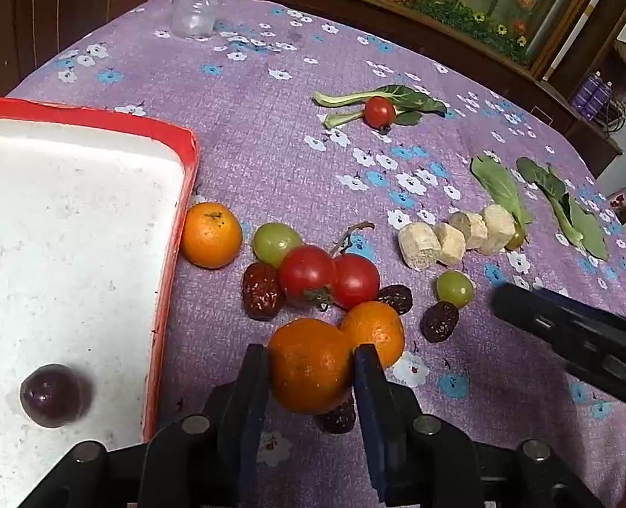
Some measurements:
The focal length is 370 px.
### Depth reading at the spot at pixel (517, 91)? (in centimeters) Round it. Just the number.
127

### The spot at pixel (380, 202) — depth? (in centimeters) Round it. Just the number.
28

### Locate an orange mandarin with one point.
(308, 372)

